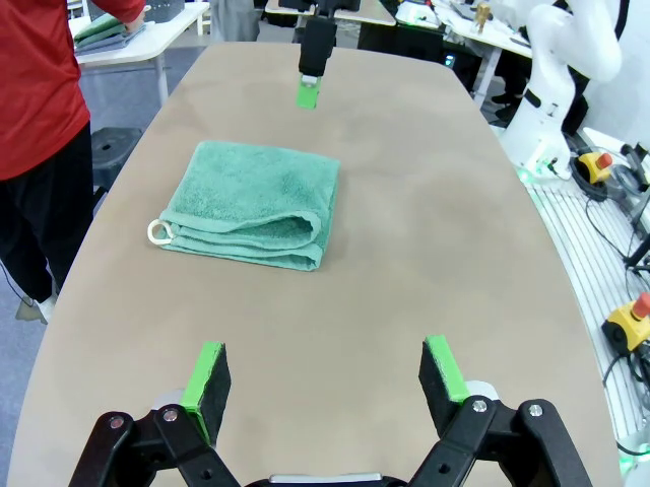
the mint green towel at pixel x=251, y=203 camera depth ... 406 millimetres
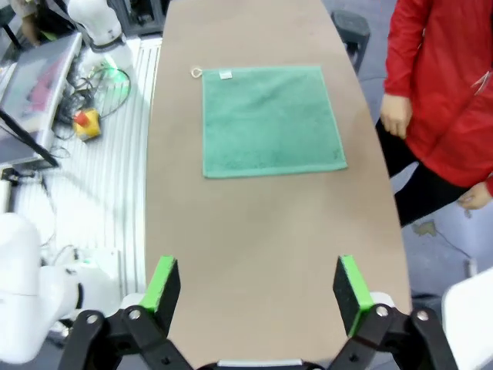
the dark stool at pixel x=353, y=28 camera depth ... 1561 millimetres
